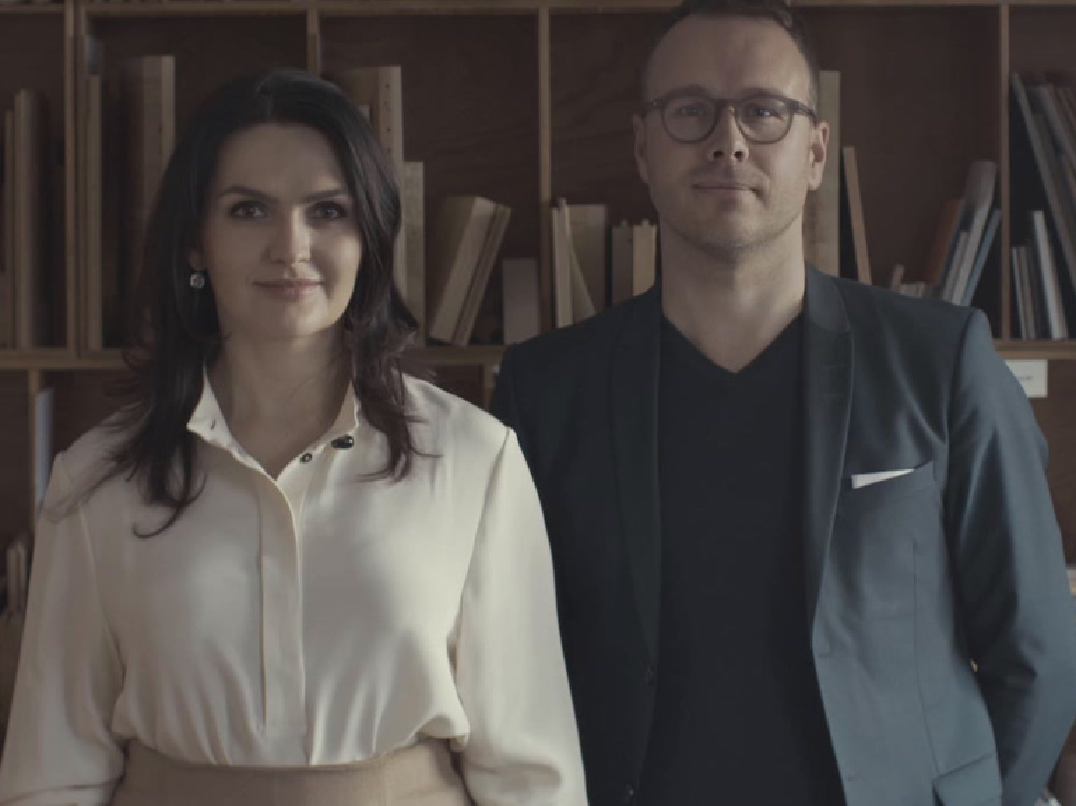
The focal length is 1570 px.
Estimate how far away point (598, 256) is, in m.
2.752
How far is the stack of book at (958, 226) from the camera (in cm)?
276.4
